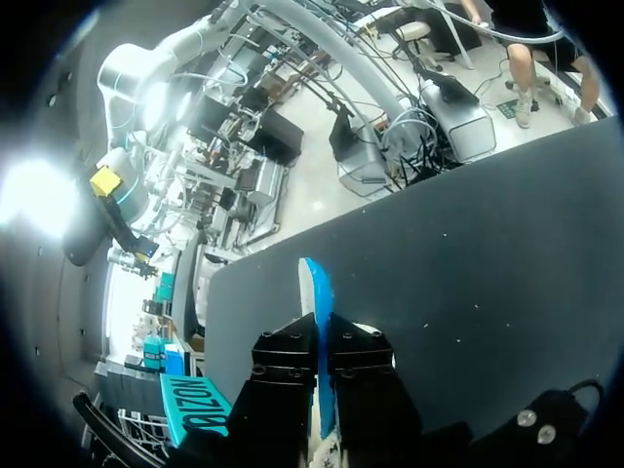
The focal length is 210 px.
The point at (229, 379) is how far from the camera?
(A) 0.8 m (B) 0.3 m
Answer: (B) 0.3 m
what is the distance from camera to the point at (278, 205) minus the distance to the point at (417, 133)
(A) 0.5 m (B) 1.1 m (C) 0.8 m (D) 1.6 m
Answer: (B) 1.1 m
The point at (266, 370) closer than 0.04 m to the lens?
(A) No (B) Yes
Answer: (A) No
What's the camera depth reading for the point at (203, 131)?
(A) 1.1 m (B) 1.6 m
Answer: (B) 1.6 m
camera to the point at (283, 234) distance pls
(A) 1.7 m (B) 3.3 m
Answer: (A) 1.7 m
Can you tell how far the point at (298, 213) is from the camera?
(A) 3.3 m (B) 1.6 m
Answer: (B) 1.6 m
